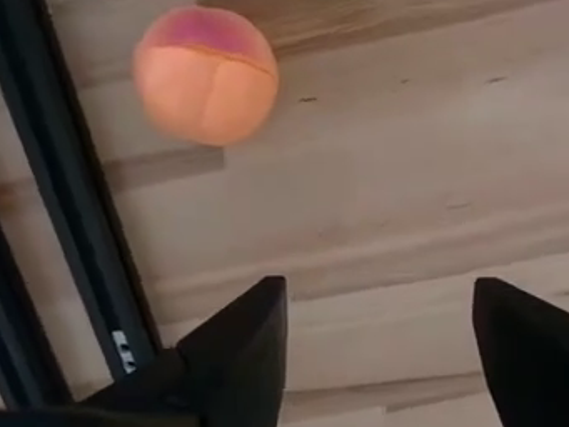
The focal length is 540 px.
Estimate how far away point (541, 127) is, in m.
0.238
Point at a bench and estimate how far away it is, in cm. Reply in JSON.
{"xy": [548, 125], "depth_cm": 23.8}
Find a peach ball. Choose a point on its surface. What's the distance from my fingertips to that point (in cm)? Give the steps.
Where the fingertips would meet: at (384, 308), depth ≈ 11.0 cm
Peach ball: at (206, 72), depth ≈ 18.7 cm
Ahead = object depth - fingertip depth = 18.7 - 11.0 = 7.7 cm
Right of the fingertips ≈ -5.5 cm
Down from the fingertips ≈ -6.8 cm
Distance = sqrt(ahead^2 + right^2 + down^2) = sqrt(7.7^2 + (-5.5)^2 + (-6.8)^2) = 11.7 cm
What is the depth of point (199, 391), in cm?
6.3
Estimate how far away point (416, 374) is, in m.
0.278
